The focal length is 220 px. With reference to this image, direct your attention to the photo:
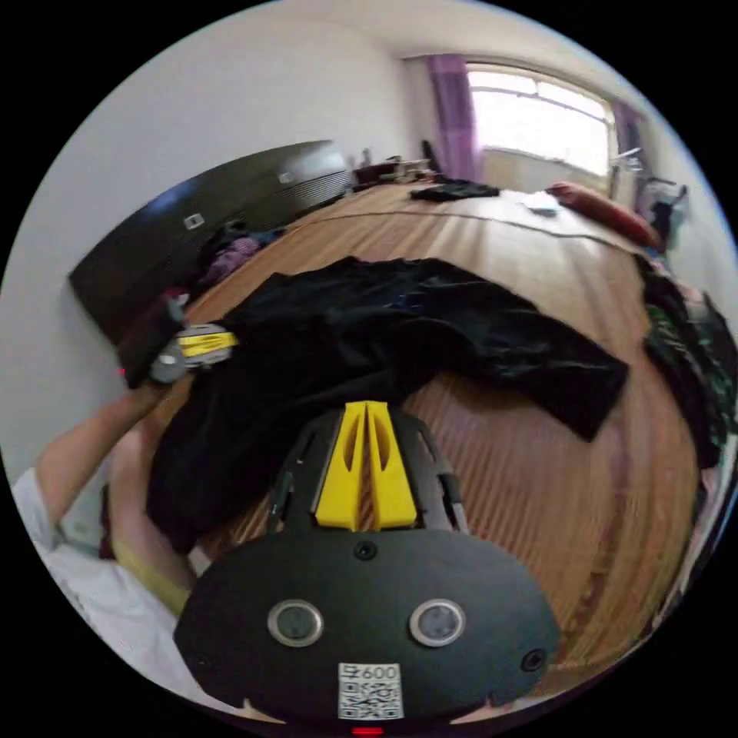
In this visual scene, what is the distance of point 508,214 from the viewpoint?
0.71 m

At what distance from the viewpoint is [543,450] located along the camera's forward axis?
0.713 feet

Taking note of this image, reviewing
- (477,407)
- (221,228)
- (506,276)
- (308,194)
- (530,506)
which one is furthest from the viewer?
(308,194)

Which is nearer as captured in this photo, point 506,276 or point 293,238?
point 506,276

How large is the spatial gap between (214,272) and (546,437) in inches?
53.74

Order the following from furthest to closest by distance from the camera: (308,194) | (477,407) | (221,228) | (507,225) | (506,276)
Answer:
(308,194)
(221,228)
(507,225)
(506,276)
(477,407)

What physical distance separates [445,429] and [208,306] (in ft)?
3.07

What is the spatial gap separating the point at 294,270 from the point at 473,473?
29.45 inches

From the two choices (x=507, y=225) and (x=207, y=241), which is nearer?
(x=507, y=225)

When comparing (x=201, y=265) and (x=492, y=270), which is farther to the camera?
(x=201, y=265)

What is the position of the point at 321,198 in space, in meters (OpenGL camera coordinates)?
(-0.427, 1.765, -1.668)

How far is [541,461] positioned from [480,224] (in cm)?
87.3

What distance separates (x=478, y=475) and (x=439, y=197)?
1.41 metres

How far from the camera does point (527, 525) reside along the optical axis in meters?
0.17

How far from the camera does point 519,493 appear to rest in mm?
200

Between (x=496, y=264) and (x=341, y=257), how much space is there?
466 millimetres

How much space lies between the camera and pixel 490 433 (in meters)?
0.25

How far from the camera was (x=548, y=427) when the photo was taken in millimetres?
230

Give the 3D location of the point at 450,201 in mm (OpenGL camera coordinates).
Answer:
(488, 1013, -932)

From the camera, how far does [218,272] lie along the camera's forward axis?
2.878 feet

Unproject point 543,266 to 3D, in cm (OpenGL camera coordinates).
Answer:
(50.5, 31.5, -43.4)

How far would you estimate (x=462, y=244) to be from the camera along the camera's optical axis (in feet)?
1.82

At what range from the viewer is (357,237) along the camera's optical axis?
73.0 cm
